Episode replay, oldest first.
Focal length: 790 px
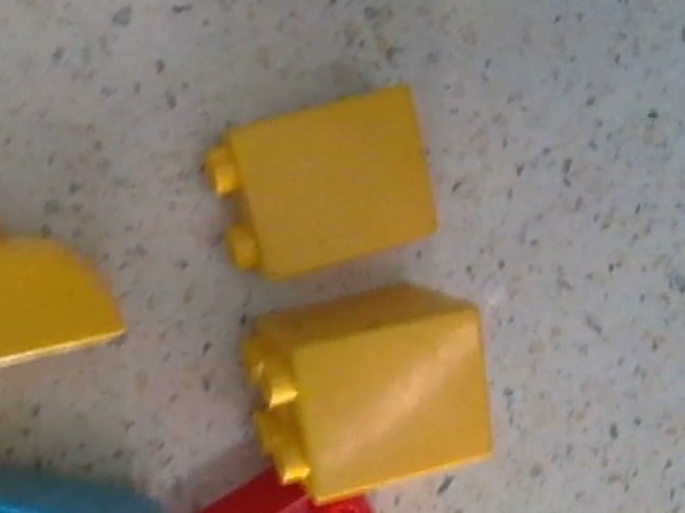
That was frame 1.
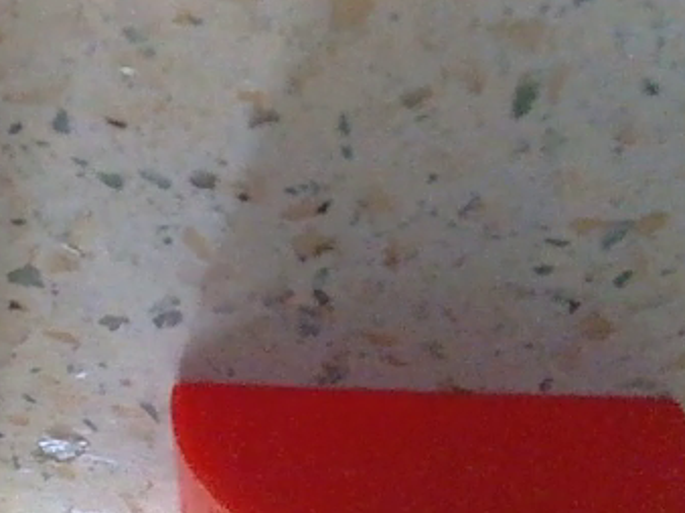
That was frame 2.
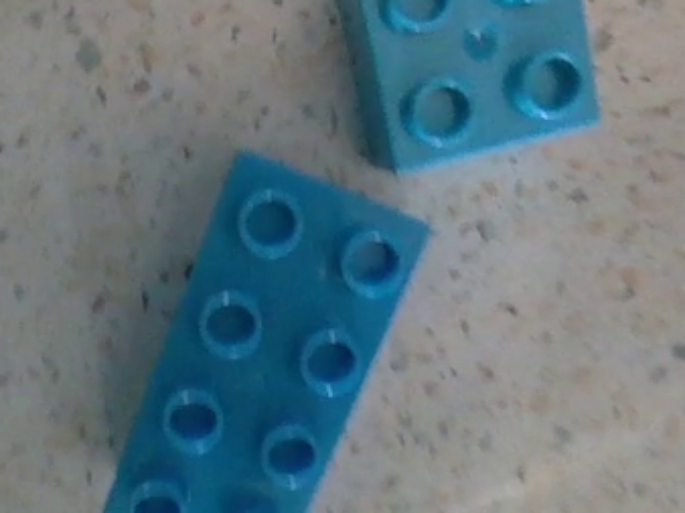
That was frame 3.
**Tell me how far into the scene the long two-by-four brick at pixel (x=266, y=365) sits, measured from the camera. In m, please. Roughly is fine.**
0.12 meters

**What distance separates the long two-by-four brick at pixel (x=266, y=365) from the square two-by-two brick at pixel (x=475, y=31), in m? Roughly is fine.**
0.06 meters

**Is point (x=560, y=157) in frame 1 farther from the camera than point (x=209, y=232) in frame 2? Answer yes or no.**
Yes

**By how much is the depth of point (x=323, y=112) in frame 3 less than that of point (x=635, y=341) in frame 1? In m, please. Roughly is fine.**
0.07 meters

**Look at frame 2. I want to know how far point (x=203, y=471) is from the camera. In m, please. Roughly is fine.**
0.06 meters

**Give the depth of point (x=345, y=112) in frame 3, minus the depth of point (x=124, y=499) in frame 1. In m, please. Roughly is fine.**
-0.02 meters

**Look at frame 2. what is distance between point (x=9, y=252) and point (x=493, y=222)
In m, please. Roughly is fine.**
0.04 meters

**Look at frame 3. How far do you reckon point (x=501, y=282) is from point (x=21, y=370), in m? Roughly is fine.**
0.09 meters

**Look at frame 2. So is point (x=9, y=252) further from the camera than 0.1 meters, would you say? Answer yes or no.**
No

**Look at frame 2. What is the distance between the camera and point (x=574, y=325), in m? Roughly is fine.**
0.07 meters

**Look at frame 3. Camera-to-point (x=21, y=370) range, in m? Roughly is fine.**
0.13 meters

